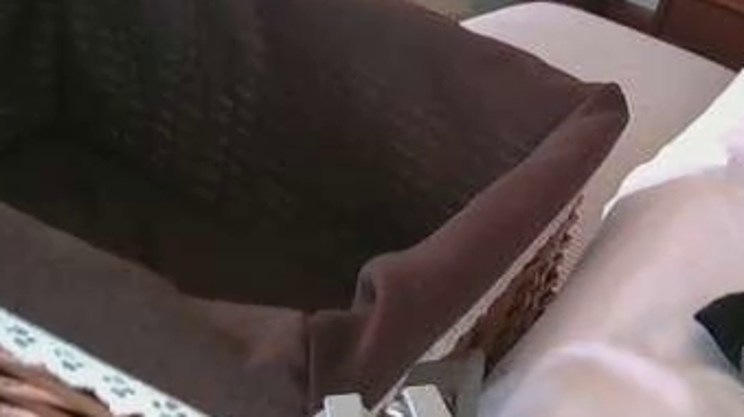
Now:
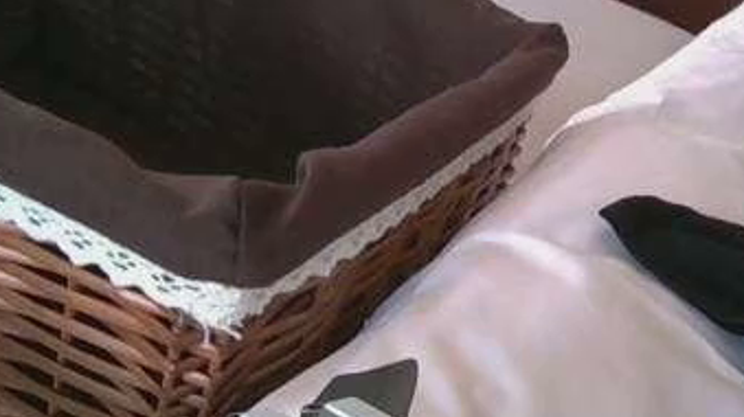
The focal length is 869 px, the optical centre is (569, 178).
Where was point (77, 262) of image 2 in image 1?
[118, 411]
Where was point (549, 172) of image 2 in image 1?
[627, 258]
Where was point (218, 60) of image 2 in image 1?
[249, 127]
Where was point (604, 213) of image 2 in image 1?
[700, 317]
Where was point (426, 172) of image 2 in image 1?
[498, 271]
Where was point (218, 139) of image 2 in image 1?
[250, 209]
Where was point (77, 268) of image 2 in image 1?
out of view
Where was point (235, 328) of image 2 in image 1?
out of view
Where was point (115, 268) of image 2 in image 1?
out of view
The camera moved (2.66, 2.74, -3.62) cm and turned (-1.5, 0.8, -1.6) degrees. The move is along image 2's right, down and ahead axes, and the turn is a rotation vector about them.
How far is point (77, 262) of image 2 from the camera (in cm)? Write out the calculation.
Match in image 1: (118, 411)
Lens distortion: small
Corrected for the turn = (118, 411) rotated by (1.5, -0.8, 1.6) degrees = (99, 376)
Shift in y = 376 - 262 = 114 px
Pixels from centre = 376 - 178 = 198 px
Depth = (focal length · move down - pixels from centre · move ahead) / shift = (869 · 2.74 - 198 · (-3.62)) / 114 = (2381.06 - (-716.76)) / 114 = 3097.82 / 114 = 27.2 cm
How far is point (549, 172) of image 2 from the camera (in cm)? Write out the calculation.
Match in image 1: (627, 258)
Lens distortion: small
Corrected for the turn = (627, 258) rotated by (1.5, -0.8, 1.6) degrees = (613, 236)
Shift in x = 613 - 549 = 64 px
Pixels from centre = 613 - 569 = 44 px
Depth = (focal length · move right - pixels from centre · move ahead) / shift = (869 · 2.66 - 44 · (-3.62)) / 64 = (2311.54 - (-159.28)) / 64 = 2470.82 / 64 = 38.6 cm
